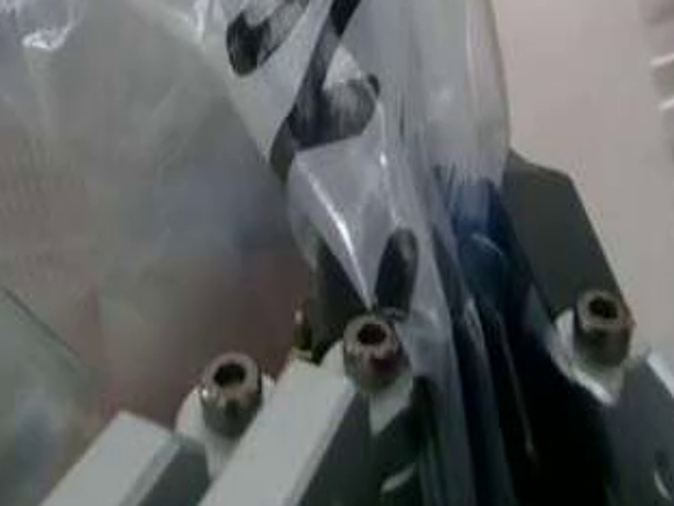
- Find the depth of the spot at (534, 117). Tell me briefly.
- It's roughly 470 mm from the lens.
- For my depth test, please say which of the spot at (575, 61) and the spot at (22, 154) is the farther object. Tell me briefly.
- Looks like the spot at (575, 61).
- What's the depth of the spot at (70, 182) in this frame? Tell me briefly.
- About 191 mm from the camera.
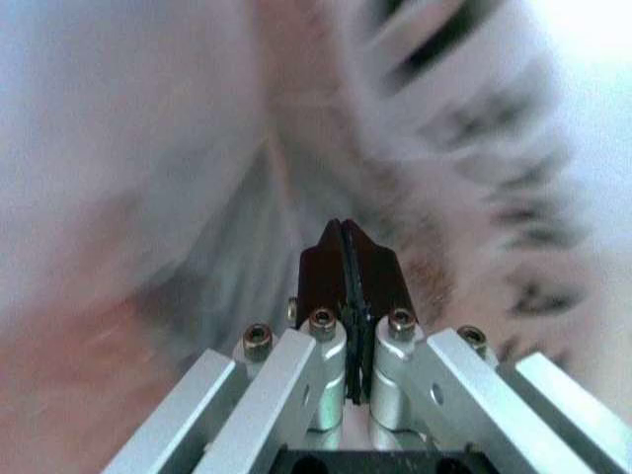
- Find the depth of the spot at (377, 259). Tell me briefly.
- It's roughly 117 mm from the lens.
- What's the depth of the spot at (368, 272) in this frame? Tell me briefly.
- About 111 mm from the camera.
